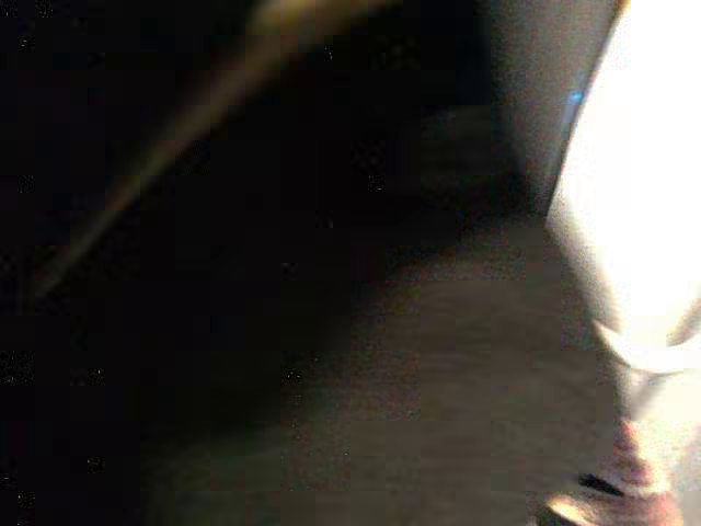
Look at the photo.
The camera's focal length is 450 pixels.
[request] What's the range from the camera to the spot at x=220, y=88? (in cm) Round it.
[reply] The depth is 8 cm.
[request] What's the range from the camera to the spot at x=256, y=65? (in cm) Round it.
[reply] The depth is 8 cm.
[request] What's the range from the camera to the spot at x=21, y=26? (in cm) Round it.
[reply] The depth is 8 cm.
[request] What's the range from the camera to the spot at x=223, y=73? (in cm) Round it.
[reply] The depth is 8 cm.
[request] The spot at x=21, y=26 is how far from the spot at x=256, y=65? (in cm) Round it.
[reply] Roughly 4 cm.
